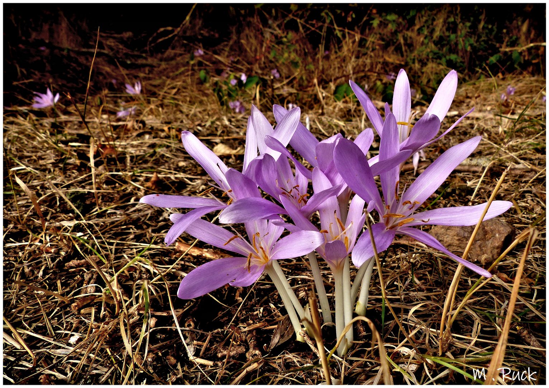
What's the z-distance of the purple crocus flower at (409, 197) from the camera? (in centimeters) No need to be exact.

23 cm

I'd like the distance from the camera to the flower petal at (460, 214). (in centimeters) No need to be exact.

22 cm

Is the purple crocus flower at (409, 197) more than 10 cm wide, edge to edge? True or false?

False

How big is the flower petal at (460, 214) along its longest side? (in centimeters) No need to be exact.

5 cm

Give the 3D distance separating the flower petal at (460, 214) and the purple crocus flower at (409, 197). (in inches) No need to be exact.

1 in

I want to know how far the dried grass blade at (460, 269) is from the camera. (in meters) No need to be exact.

0.22 m

